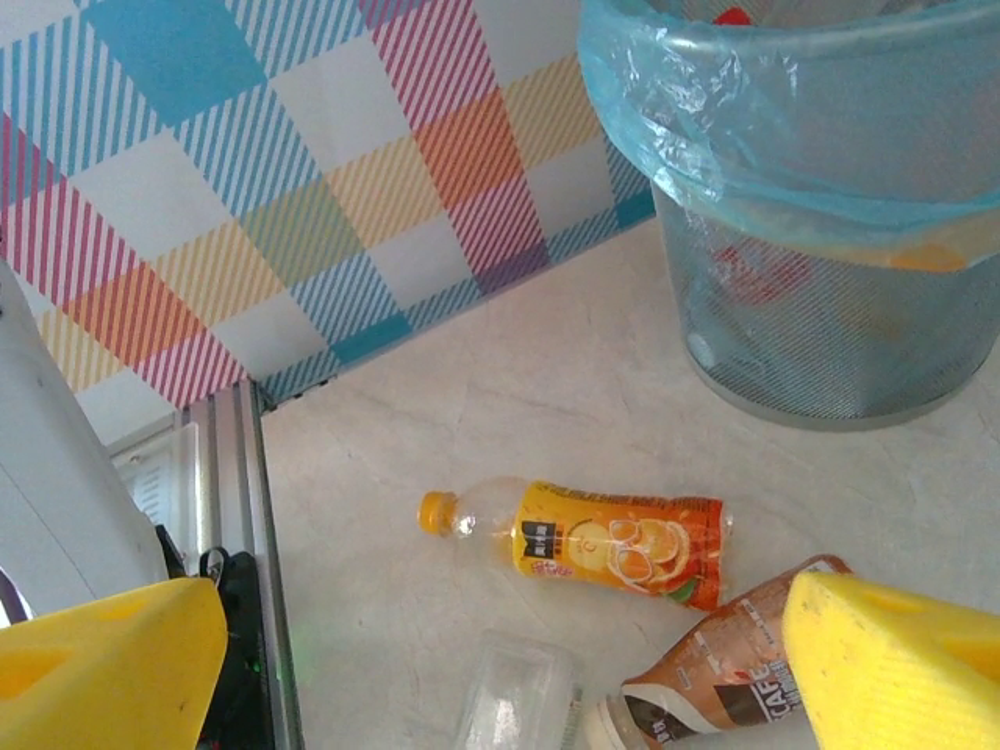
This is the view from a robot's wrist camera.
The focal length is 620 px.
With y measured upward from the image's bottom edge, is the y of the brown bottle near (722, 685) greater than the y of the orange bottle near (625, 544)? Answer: No.
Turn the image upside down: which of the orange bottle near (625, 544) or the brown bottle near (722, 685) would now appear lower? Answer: The orange bottle.
